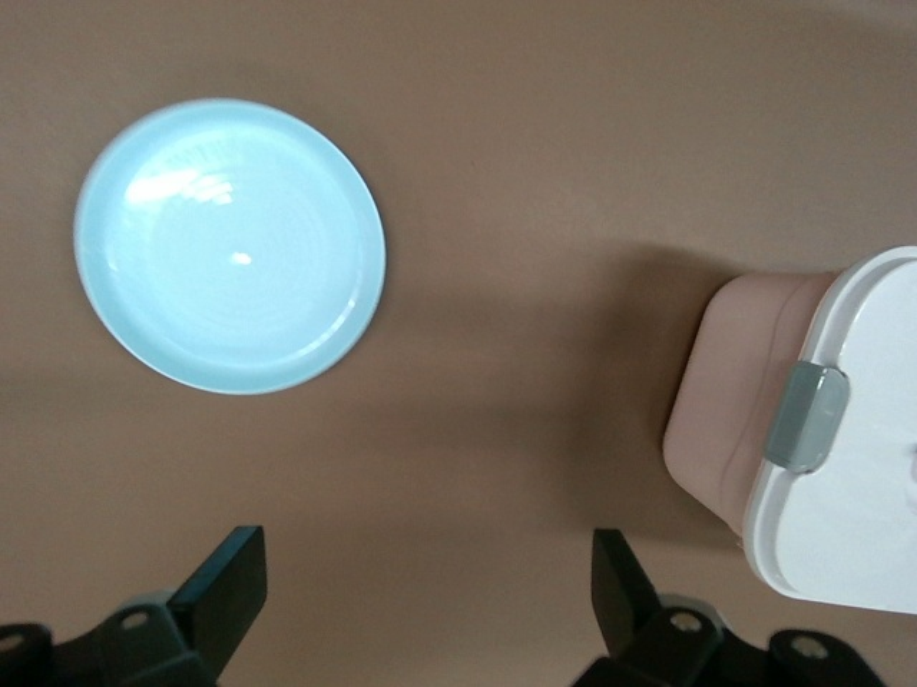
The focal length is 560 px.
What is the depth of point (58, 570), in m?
0.38
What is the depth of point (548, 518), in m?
0.48
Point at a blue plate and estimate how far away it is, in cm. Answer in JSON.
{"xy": [231, 244], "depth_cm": 36.5}
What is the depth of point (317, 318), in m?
0.39
